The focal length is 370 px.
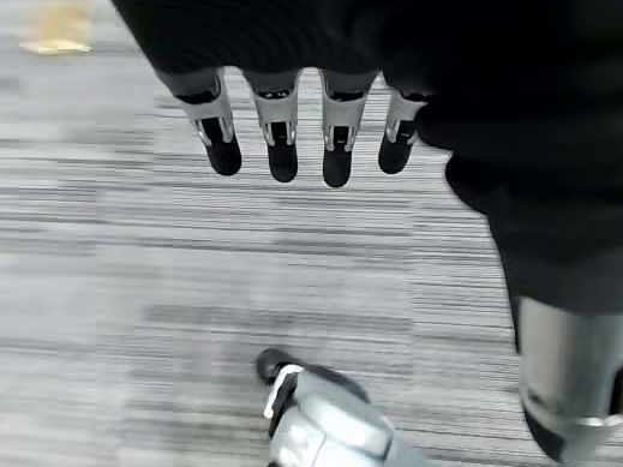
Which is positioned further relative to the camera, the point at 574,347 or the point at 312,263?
the point at 312,263

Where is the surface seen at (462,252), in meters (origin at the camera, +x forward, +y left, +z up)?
(0.555, -0.229, -0.029)

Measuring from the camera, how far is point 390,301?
557 mm

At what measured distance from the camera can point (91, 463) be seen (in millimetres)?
571

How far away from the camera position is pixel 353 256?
1.911 feet

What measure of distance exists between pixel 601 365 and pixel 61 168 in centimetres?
78.0

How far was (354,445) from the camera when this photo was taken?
251 millimetres

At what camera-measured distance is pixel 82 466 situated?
573 mm

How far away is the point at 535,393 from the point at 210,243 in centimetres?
57.1

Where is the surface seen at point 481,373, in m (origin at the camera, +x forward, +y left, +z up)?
(0.517, -0.246, -0.203)

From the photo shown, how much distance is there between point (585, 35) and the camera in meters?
0.044

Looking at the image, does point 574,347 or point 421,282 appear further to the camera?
point 421,282

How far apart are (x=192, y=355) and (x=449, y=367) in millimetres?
389

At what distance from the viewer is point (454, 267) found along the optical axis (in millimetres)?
553

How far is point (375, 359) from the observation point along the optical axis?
0.543 m

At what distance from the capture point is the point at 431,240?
0.565 metres

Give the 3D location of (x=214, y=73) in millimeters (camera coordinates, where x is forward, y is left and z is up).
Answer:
(112, 27, 45)

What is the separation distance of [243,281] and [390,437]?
38.0 cm

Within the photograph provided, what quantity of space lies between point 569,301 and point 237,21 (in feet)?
0.257

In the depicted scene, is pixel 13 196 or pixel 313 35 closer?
pixel 313 35

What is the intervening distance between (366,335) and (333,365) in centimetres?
6.8
